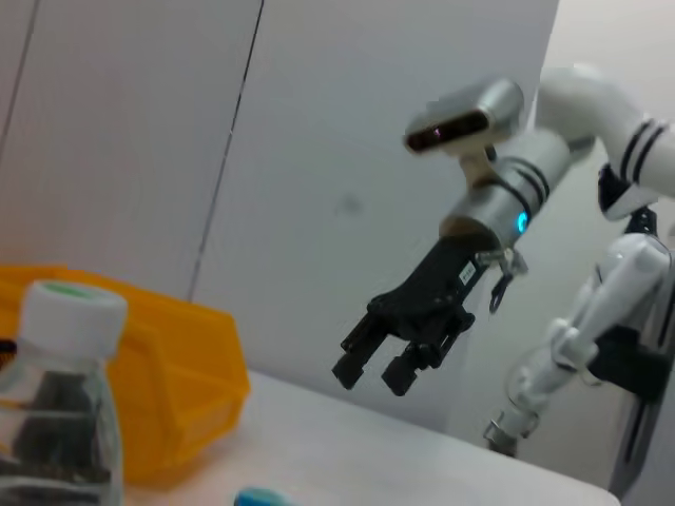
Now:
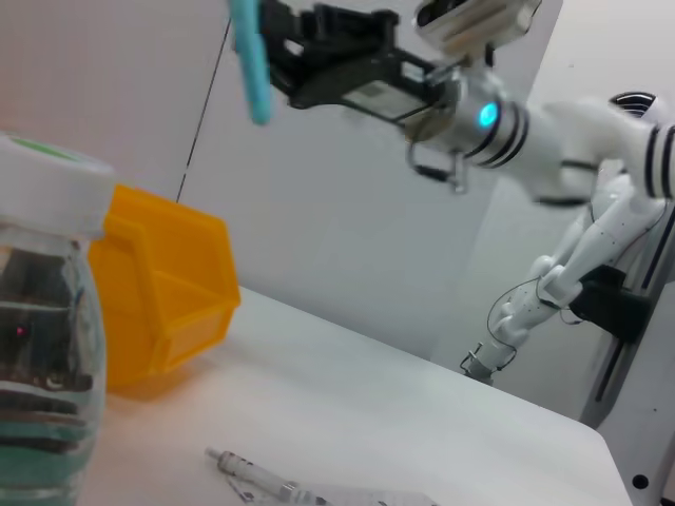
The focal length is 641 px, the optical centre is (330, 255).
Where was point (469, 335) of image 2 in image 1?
[488, 401]
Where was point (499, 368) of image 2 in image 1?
[524, 435]
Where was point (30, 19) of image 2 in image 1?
[50, 143]
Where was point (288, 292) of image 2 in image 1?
[299, 374]
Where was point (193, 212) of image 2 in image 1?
[202, 308]
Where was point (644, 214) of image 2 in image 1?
[651, 272]
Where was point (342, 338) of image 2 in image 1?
[352, 417]
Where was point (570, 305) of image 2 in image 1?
[587, 367]
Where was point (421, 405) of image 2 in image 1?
[430, 479]
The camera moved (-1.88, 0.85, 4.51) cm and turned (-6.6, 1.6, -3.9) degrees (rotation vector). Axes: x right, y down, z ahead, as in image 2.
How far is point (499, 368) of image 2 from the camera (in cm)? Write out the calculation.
Match in image 1: (524, 435)
Lens distortion: small
With the camera's turn undone = (524, 435) rotated by (6.6, -1.6, 3.9) degrees = (490, 368)
Disparity in x = 490 - 499 = -9 px, too small to triangulate
Depth ~ 197.2 cm
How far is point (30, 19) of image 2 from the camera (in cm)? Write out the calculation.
Match in image 1: (50, 143)
Lens distortion: small
With the camera's turn undone = (50, 143) rotated by (6.6, -1.6, 3.9) degrees = (31, 43)
Disparity in y = 43 - 19 = 24 px
Pixels from centre = 43 - 255 = -212 px
Depth = (focal length * move down - pixels from centre * move ahead) / disparity = (641 * 0.85 - (-212) * 4.51) / 24 = (544.85 - (-956.12)) / 24 = 1500.97 / 24 = 62.5 cm
